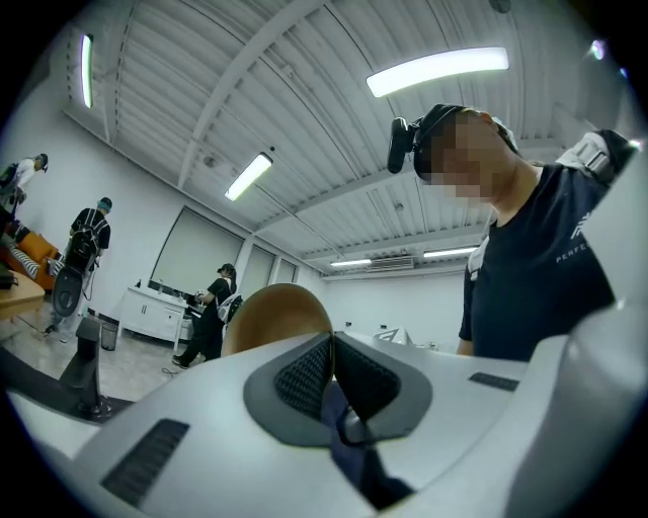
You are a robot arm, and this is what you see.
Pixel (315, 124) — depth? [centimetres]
138 centimetres

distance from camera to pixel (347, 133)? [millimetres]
1426 millimetres

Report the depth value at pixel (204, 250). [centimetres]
278 centimetres

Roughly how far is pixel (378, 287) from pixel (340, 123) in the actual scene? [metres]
4.13 metres

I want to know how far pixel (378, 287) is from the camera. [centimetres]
442 centimetres

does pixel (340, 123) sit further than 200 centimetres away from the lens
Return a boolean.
false

